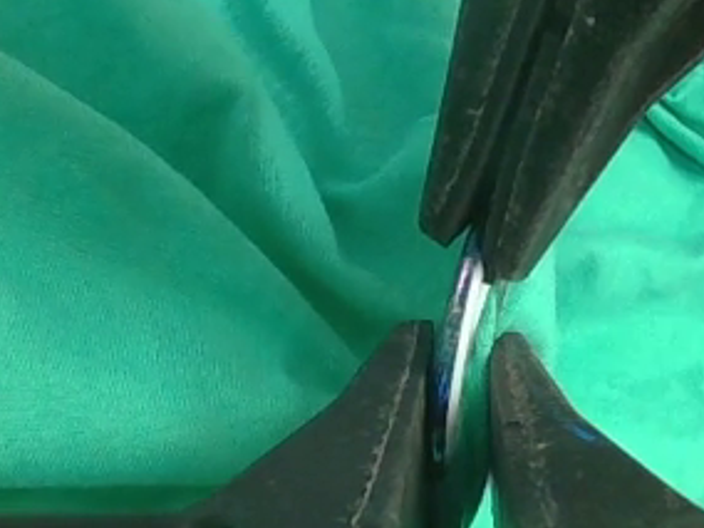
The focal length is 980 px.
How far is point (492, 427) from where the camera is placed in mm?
117

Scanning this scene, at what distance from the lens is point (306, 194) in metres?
0.170

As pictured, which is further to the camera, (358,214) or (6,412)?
(358,214)

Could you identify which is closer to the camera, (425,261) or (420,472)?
(420,472)

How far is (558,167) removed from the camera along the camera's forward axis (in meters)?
0.107

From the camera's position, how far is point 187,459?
5.49 inches

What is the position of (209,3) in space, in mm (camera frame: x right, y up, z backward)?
(-29, 54, -204)

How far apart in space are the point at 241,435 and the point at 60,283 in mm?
33

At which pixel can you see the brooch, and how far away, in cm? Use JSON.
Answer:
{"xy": [462, 328], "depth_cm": 12.4}

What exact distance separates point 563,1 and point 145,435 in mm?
82

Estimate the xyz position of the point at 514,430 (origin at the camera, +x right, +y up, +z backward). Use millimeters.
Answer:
(17, -17, -100)

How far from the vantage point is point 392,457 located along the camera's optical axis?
94 mm

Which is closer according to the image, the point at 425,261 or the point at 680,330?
the point at 425,261

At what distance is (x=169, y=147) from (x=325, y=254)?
3.4 centimetres

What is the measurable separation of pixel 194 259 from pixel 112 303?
1.5 centimetres

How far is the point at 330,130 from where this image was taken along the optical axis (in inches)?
7.66

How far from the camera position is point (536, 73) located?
10.4cm

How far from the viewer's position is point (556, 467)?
0.293ft
